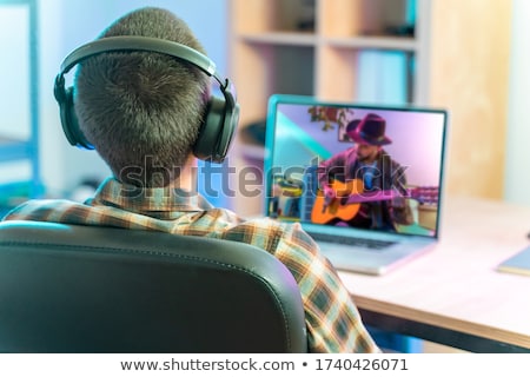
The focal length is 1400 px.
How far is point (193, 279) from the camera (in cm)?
165.8
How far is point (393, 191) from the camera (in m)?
2.238
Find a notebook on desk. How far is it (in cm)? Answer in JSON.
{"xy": [356, 203], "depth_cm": 226.9}
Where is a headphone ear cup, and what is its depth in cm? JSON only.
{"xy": [211, 132], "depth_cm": 179.5}
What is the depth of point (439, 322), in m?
1.982
